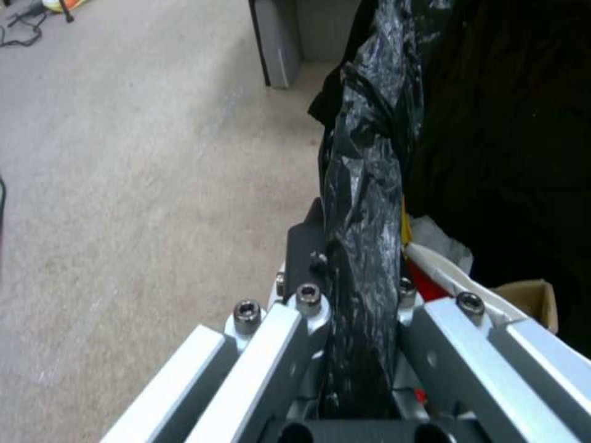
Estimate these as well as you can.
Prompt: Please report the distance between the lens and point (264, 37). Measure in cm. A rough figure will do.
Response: roughly 73 centimeters

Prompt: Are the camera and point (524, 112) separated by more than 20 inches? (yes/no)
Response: no

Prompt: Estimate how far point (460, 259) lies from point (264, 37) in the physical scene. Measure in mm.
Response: roughly 627 millimeters

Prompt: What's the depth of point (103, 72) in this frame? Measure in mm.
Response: roughly 1033 millimeters

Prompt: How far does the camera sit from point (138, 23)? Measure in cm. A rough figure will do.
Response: roughly 121 centimeters

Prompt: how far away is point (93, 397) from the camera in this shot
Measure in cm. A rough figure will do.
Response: roughly 47 centimeters

